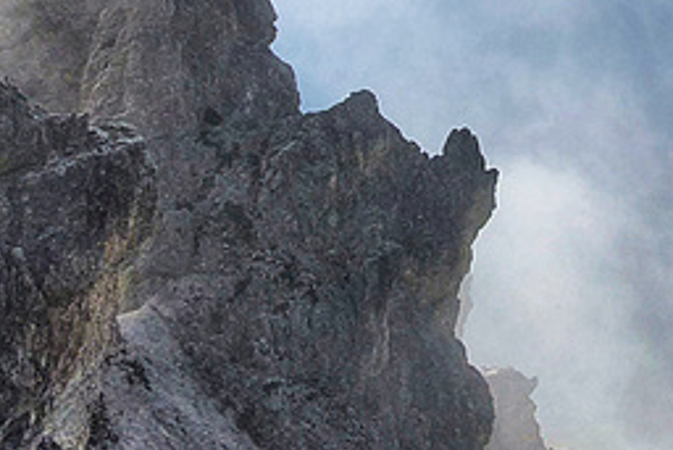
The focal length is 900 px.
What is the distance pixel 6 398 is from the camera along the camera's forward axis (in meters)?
76.4

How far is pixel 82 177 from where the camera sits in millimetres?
84907

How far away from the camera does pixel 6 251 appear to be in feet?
257

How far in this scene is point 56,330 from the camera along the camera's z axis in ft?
271

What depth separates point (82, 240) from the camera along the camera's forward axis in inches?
3323

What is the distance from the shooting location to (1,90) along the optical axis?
84.5 m

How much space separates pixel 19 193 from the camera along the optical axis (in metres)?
81.4

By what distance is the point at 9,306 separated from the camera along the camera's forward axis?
3049 inches
